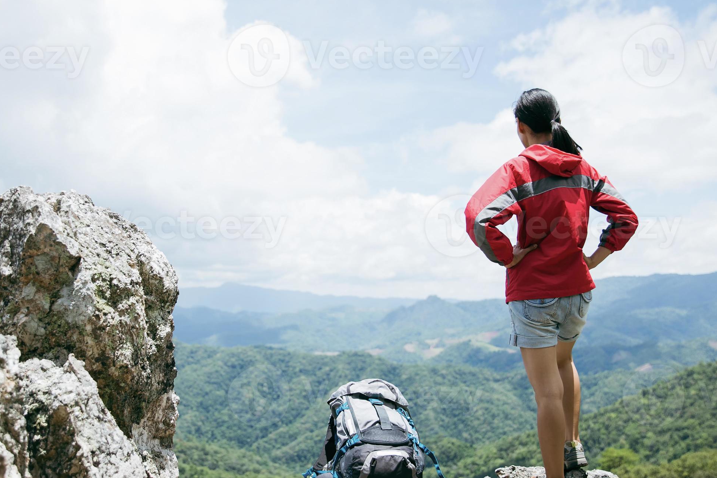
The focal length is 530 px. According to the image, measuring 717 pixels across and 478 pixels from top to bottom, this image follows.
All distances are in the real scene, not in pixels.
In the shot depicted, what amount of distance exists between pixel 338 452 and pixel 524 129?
366 cm

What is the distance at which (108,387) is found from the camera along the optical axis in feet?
15.2

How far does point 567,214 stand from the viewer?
496cm

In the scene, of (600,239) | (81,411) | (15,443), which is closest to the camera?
(15,443)

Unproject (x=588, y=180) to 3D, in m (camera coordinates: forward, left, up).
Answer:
(5.25, -2.14, 0.54)

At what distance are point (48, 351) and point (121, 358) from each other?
1.99ft

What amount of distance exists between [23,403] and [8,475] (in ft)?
1.70

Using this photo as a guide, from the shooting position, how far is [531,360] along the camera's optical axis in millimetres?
4938

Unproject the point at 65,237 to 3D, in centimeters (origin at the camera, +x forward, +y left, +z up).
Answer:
(451, 261, 1)

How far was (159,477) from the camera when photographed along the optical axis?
15.9 feet

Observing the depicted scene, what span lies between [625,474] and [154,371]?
180ft

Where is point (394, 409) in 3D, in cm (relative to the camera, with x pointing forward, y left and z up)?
(576, -37, -184)

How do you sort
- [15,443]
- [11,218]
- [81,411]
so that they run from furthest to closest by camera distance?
[11,218]
[81,411]
[15,443]

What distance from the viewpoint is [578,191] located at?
5123 mm

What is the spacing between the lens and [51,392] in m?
3.73

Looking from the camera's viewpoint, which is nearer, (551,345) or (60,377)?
(60,377)

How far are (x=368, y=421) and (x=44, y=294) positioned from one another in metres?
3.24

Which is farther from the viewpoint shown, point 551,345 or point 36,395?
point 551,345

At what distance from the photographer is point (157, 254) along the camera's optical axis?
5601 mm

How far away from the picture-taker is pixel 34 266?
4408 mm

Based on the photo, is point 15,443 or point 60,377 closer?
point 15,443

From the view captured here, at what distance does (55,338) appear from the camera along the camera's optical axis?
436 centimetres

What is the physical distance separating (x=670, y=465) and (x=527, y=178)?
5756 centimetres
